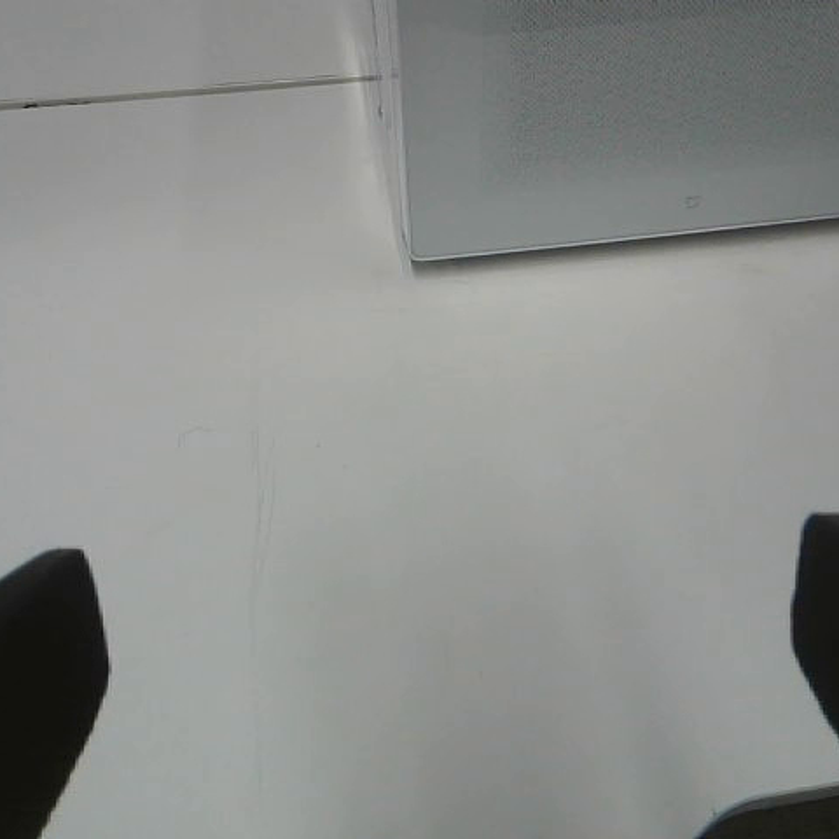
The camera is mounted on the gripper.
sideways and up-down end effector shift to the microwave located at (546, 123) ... Right by 2.2 inches, up by 1.5 inches.
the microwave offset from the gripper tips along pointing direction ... 14.7 inches.
